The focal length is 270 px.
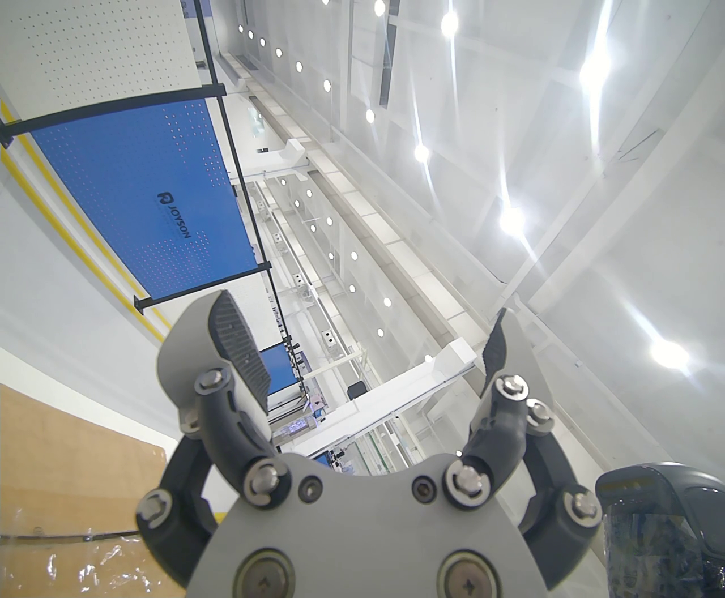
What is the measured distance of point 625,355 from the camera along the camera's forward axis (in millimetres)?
4344

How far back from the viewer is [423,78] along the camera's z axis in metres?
5.513

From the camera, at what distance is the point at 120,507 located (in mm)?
258

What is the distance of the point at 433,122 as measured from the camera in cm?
581.8

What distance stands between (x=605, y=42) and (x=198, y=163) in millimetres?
4861

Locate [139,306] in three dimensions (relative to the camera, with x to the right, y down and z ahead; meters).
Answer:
(-1.883, 0.065, 2.117)

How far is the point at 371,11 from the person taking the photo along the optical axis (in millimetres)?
5746

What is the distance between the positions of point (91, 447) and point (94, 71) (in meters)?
1.981

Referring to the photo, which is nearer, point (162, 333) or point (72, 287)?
point (72, 287)

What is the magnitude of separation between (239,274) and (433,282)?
222.85 inches

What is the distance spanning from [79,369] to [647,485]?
2.195m

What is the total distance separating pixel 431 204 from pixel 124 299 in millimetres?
6480

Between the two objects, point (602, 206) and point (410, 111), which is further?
point (410, 111)

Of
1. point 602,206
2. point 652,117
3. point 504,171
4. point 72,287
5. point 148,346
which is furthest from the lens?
point 504,171

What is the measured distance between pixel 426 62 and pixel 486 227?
3611 mm

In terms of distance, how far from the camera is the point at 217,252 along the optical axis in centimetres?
221.2

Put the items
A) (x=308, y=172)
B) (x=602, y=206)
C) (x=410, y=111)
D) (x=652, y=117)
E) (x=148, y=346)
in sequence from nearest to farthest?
(x=148, y=346) < (x=652, y=117) < (x=602, y=206) < (x=410, y=111) < (x=308, y=172)

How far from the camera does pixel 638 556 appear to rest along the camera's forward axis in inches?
11.34

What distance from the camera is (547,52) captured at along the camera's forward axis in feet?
11.802

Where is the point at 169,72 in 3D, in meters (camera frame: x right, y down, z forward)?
(-1.112, -1.241, 1.380)

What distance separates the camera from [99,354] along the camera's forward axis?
1565 millimetres

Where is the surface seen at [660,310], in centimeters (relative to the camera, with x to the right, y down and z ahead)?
(420.1, 16.9, 363.7)

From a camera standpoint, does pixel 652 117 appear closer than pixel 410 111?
Yes
